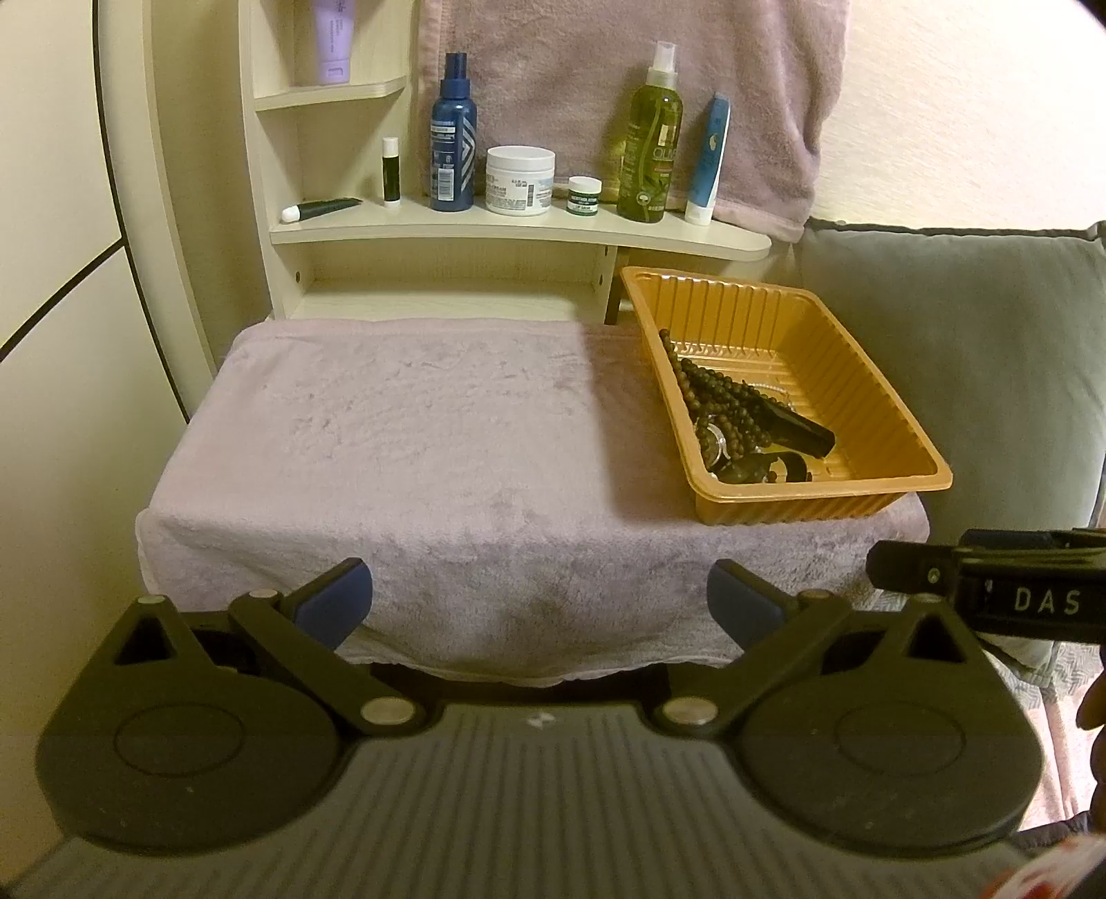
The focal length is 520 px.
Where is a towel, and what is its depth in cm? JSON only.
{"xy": [501, 469], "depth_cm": 33.9}
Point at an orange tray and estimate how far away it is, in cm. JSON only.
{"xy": [773, 338], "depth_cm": 47.5}
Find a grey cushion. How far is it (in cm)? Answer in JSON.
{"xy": [981, 357], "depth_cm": 30.6}
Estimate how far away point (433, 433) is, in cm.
35.8
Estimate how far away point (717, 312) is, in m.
0.46
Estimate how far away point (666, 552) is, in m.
0.32
